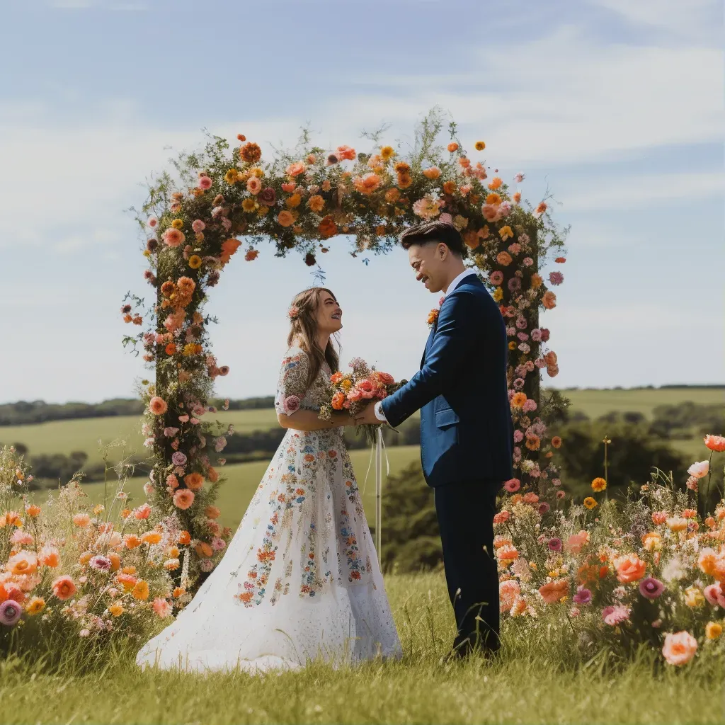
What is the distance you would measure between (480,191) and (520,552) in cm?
306

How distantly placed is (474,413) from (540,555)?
1.79 meters

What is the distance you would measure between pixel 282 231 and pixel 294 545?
117 inches

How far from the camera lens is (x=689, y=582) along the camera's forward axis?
3.96 metres

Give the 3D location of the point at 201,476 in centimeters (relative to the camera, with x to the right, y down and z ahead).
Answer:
(-135, 95, 656)

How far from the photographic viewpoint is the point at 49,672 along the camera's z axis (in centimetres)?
395

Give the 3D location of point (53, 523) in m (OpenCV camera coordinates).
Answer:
(-2.04, 1.06, 5.17)

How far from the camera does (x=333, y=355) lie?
202 inches

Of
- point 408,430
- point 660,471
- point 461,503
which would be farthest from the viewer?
point 408,430

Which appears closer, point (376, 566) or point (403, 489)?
point (376, 566)

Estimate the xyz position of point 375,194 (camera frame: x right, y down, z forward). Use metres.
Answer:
(0.11, -1.42, 6.63)

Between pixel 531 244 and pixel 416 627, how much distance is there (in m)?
3.38

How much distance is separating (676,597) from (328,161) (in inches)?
174

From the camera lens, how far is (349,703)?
3.31 metres

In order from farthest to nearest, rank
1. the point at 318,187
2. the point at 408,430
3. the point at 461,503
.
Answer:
1. the point at 408,430
2. the point at 318,187
3. the point at 461,503

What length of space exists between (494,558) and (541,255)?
3.49 meters

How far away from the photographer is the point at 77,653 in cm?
422

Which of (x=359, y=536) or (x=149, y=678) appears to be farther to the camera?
(x=359, y=536)

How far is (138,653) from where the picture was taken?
15.1 feet

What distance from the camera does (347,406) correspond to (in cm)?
456

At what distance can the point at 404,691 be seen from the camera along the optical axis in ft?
11.6

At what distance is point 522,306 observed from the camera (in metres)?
6.83

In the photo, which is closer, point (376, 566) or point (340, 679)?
point (340, 679)
